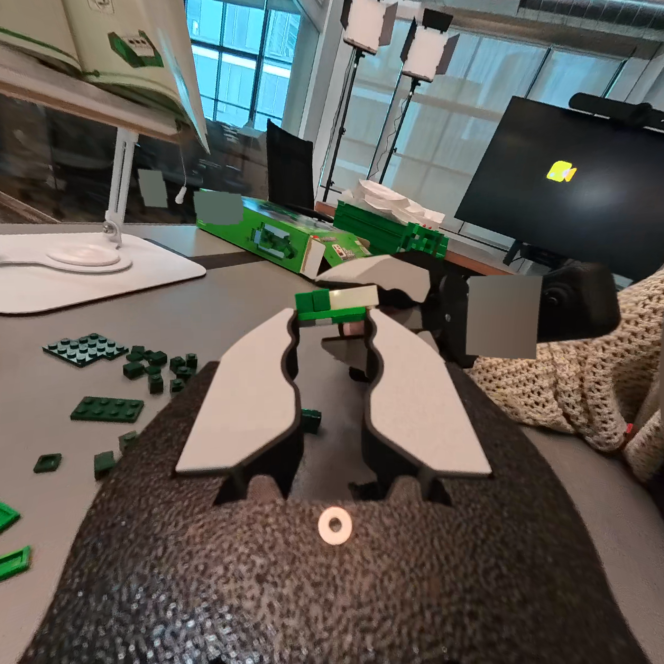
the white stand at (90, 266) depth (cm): 30
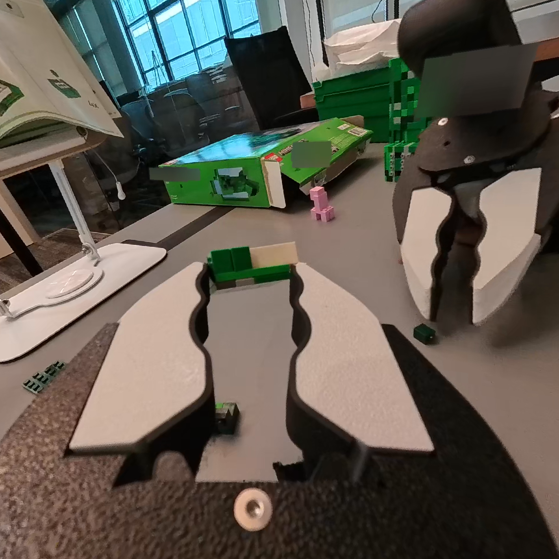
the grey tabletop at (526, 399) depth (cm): 17
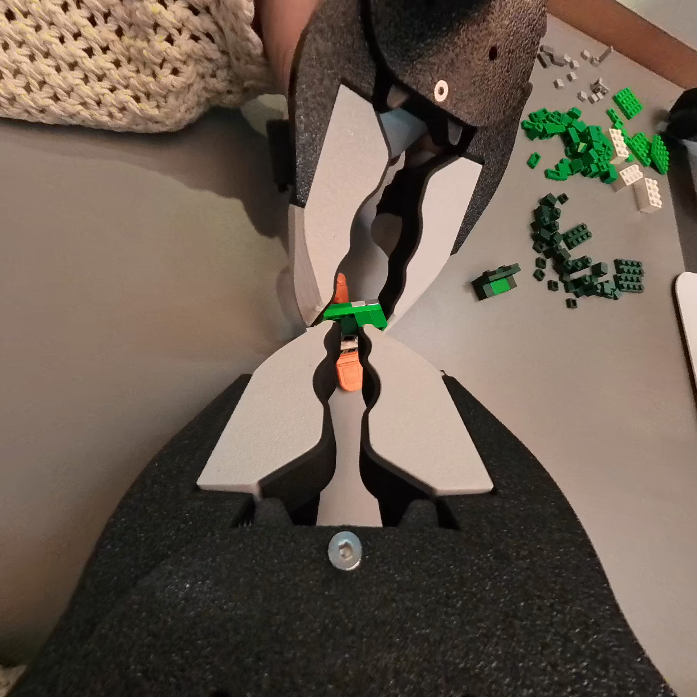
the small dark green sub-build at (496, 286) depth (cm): 22
